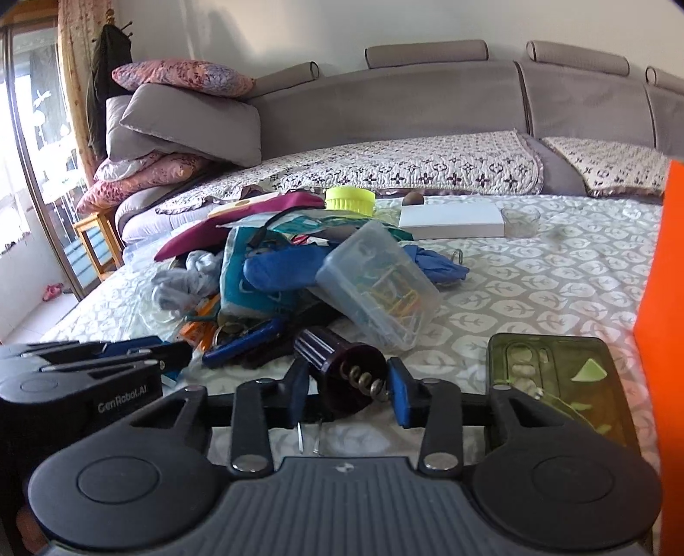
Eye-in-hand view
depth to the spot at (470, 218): 28.4 cm
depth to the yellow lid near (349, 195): 33.7 cm
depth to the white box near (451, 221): 28.6 cm
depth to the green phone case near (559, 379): 12.5 cm
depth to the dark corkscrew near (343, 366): 12.4 cm
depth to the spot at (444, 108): 122.6 cm
